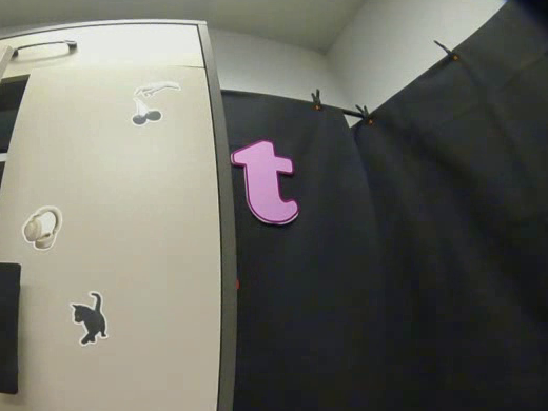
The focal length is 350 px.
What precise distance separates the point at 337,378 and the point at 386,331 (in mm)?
211

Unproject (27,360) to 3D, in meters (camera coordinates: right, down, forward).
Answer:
(-0.236, 0.174, 0.232)

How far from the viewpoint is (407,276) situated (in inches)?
35.44

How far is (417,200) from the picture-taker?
940 millimetres

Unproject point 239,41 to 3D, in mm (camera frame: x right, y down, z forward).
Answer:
(-87, -1150, 1867)

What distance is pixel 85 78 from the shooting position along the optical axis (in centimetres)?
40.1

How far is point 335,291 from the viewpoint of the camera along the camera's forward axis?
2.881 ft

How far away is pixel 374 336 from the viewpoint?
85.8cm

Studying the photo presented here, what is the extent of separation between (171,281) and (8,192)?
0.225m

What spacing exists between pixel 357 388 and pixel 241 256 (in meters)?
0.523

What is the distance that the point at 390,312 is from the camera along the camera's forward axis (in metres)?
0.895

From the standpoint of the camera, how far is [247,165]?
959 millimetres

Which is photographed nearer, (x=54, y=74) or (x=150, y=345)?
(x=150, y=345)

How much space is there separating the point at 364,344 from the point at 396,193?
1.645 ft

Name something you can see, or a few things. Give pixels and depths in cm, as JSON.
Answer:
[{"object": "shoe cabinet", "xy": [49, 306], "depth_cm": 26.4}]

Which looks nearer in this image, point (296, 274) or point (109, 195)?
point (109, 195)

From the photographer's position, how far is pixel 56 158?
33.2 centimetres

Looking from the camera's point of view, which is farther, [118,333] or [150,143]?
[150,143]
